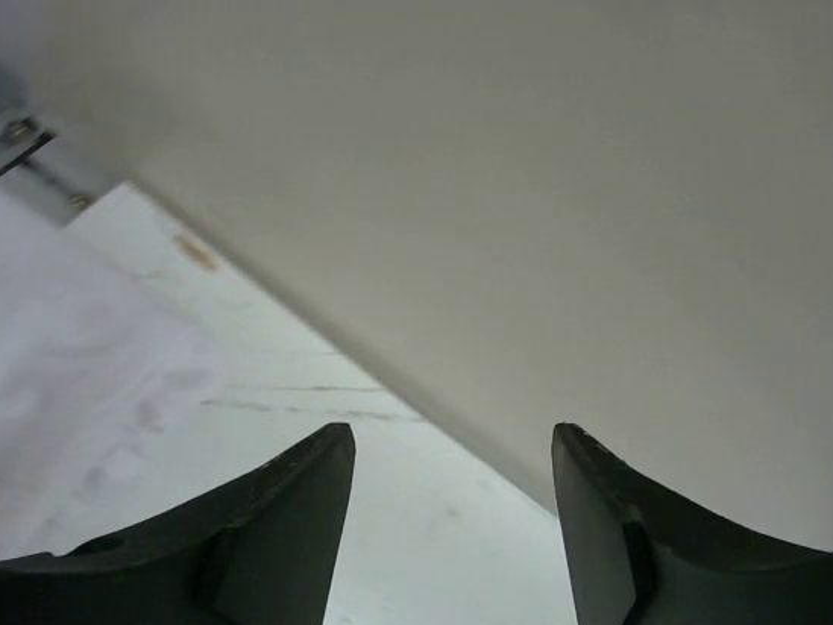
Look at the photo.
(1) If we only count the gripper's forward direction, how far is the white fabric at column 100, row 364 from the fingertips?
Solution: 12.1 centimetres
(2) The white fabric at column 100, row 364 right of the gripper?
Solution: No
